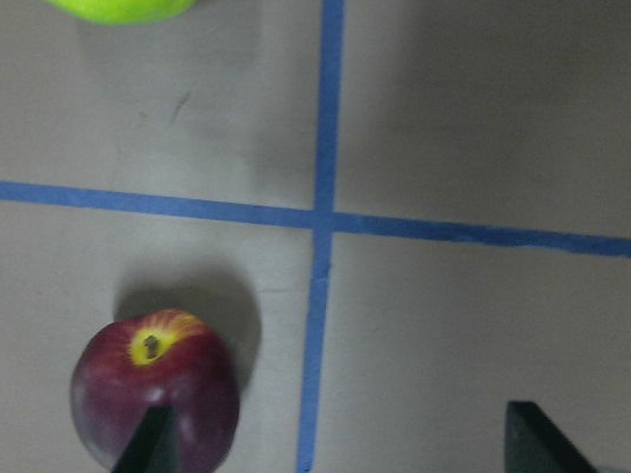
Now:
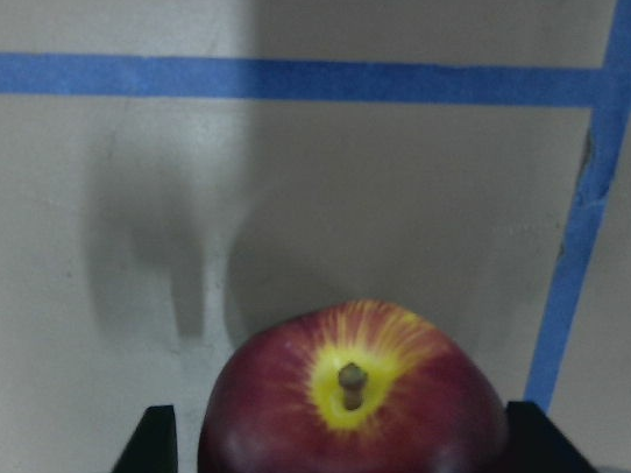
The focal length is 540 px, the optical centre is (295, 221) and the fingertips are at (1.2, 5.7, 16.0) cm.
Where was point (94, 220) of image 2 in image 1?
[53, 266]
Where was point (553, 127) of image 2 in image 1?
[293, 237]
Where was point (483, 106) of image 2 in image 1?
[254, 224]
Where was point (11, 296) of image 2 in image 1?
[8, 302]
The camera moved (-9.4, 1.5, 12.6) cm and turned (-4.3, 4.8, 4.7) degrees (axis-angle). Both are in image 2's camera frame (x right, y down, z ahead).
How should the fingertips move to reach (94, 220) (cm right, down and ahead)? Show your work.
Match in image 1: (53, 266)
Lens distortion: small
Corrected for the turn = (53, 266) rotated by (4.3, -4.8, -4.7) degrees = (1, 249)
Parallax in x = 1 − 94 = -93 px
Pixels from centre = 1 − 295 = -294 px
Depth = (focal length × move right − pixels from centre × move ahead) ÷ parallax = (540 × (-9.4) − (-294) × 12.6) ÷ (-93) = (-5076 − (-3704.4)) ÷ (-93) = -1371.6 ÷ (-93) = 14.7 cm
Right of the camera = (x − centre x) × depth ÷ focal length = (94 − 295) × 14.7 ÷ 540 = -5.5 cm
Down from the camera = (y − centre y) × depth ÷ focal length = (220 − 221) × 14.7 ÷ 540 = 0.0 cm
From the fingertips = (right, down, depth) − fingertips = (-5.5, 0.0, 14.7) − (1.2, 5.7, 16.0) = (-6.7, -5.7, -1.3) cm
If I closed now, would that point be between the fingertips? no
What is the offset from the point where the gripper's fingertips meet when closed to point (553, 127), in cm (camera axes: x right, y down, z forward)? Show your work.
Match in image 1: (293, 237)
Lens distortion: small
Corrected for the turn = (293, 237) rotated by (4.3, -4.8, -4.7) degrees = (247, 198)
Parallax in x = 247 − 553 = -306 px
Pixels from centre = 247 − 295 = -48 px
Depth = (focal length × move right − pixels from centre × move ahead) ÷ parallax = (540 × (-9.4) − (-48) × 12.6) ÷ (-306) = (-5076 − (-604.8)) ÷ (-306) = -4471.2 ÷ (-306) = 14.6 cm
Right of the camera = (x − centre x) × depth ÷ focal length = (553 − 295) × 14.6 ÷ 540 = 7.0 cm
Down from the camera = (y − centre y) × depth ÷ focal length = (127 − 221) × 14.6 ÷ 540 = -2.5 cm
From the fingertips = (right, down, depth) − fingertips = (7.0, -2.5, 14.6) − (1.2, 5.7, 16.0) = (5.8, -8.2, -1.4) cm
If I closed now, would that point be between the fingertips? no
